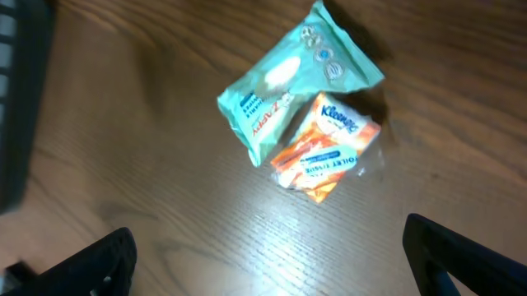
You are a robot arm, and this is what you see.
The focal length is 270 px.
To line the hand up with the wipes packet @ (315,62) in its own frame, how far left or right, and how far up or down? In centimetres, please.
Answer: 3.7 cm right; 4.7 cm up
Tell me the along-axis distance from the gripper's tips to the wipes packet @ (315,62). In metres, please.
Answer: 0.122 m
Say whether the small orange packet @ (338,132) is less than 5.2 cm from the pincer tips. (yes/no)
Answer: no
